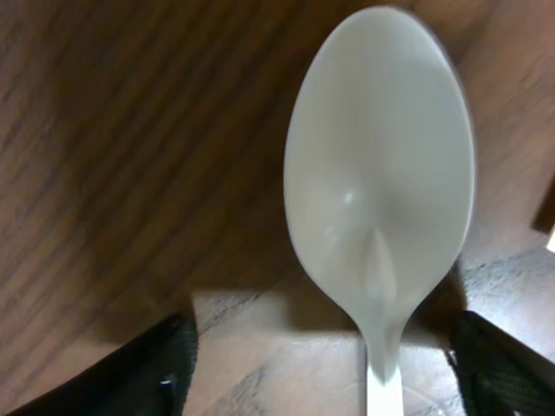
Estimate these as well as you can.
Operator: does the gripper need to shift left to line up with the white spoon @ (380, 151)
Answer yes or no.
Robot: no
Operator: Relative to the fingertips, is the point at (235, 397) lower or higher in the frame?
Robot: lower
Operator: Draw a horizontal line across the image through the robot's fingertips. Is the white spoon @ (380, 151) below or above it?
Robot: above
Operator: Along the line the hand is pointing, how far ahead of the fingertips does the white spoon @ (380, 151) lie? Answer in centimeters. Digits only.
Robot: 0.6
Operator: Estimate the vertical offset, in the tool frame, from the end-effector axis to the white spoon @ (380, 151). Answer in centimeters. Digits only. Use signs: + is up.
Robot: 4.8
